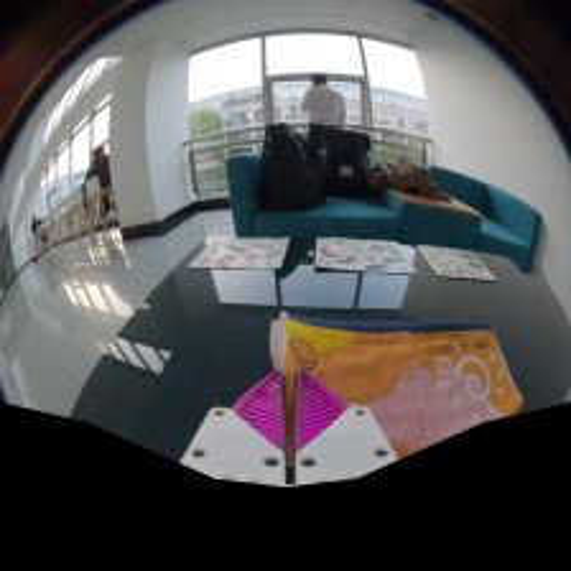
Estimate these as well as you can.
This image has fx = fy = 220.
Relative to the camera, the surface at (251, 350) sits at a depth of 0.270 meters.
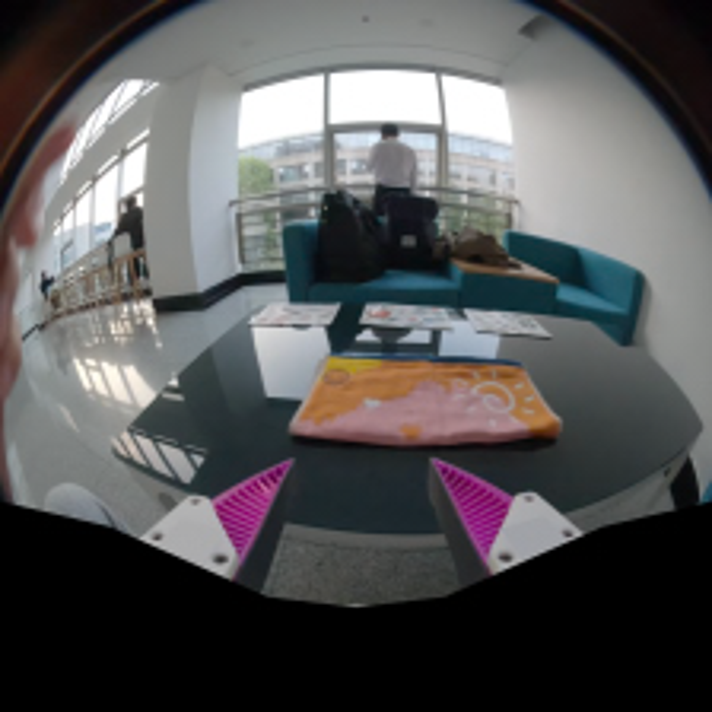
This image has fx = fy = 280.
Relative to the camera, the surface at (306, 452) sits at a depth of 0.287 meters.
